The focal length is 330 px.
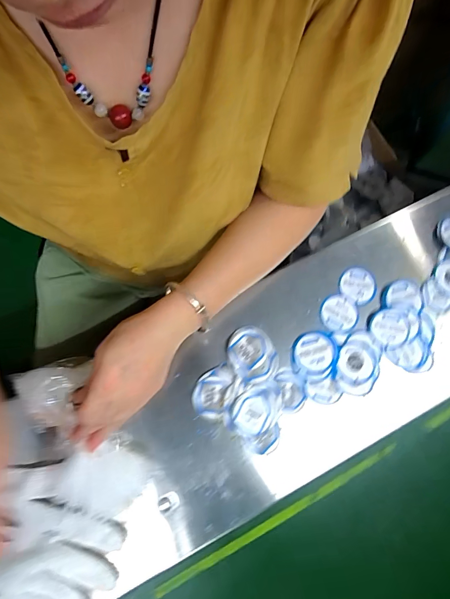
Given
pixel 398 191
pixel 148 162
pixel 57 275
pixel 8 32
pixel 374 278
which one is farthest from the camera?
pixel 398 191

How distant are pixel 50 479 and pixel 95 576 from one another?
10.8cm

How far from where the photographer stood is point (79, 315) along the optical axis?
0.54 meters

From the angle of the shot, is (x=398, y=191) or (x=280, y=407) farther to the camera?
(x=398, y=191)

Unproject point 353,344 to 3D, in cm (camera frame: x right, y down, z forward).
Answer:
(16.1, 5.7, 41.8)

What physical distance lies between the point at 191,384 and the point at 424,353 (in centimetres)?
29.3

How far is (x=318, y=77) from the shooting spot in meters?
0.22

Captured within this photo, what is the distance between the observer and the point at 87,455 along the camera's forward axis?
1.138 ft

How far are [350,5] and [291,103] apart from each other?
0.06 meters

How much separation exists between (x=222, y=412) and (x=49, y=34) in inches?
13.98

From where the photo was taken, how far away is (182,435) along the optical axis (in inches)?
14.81

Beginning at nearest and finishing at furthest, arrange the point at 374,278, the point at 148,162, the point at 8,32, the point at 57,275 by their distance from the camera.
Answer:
the point at 8,32 < the point at 148,162 < the point at 374,278 < the point at 57,275

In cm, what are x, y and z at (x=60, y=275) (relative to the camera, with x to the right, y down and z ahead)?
(-26.9, -4.0, 54.8)

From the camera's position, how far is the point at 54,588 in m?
0.33

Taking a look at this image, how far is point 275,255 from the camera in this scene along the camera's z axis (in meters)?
0.36

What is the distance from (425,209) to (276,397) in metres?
0.34

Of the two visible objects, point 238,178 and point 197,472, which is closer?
point 238,178

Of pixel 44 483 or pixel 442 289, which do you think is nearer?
pixel 44 483

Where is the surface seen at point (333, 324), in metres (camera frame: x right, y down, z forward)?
(0.138, 0.032, 0.422)

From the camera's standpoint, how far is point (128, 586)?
1.147 feet

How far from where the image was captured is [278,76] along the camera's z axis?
8.76 inches

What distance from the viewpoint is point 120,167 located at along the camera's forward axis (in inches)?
11.41

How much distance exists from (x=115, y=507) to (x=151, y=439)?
7.5 cm
